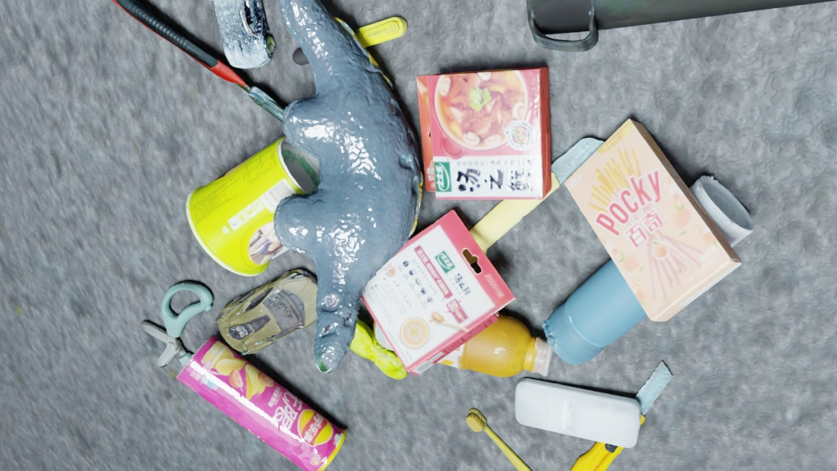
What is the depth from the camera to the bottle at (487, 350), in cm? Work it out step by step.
Edge pixels: (448, 353), (548, 373)
Actual span across the line of sight ≈ 10.7 cm
Span in the image = sqrt((548 - 448)^2 + (373 - 353)^2) = 102 px
Focal length ≈ 740 px
Distance from the camera = focal length * actual span / span in the image = 740 * 10.7 / 102 = 77.6 cm
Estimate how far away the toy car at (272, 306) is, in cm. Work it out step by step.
Edge pixels: (221, 335), (317, 286)
Actual span across the line of sight ≈ 12.8 cm
Span in the image = sqrt((317 - 221)^2 + (335 - 286)^2) = 108 px
Distance from the camera = focal length * actual span / span in the image = 740 * 12.8 / 108 = 87.7 cm
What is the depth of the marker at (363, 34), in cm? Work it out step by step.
Edge pixels: (293, 60), (407, 23)
Actual span across the line of sight ≈ 11.2 cm
Span in the image = sqrt((407 - 293)^2 + (60 - 23)^2) = 120 px
Distance from the camera = focal length * actual span / span in the image = 740 * 11.2 / 120 = 69.1 cm
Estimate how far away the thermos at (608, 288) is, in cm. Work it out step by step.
Edge pixels: (557, 355), (735, 196)
Actual span across the line of sight ≈ 22.3 cm
Span in the image = sqrt((735 - 557)^2 + (355 - 196)^2) = 239 px
Distance from the camera = focal length * actual span / span in the image = 740 * 22.3 / 239 = 69.0 cm
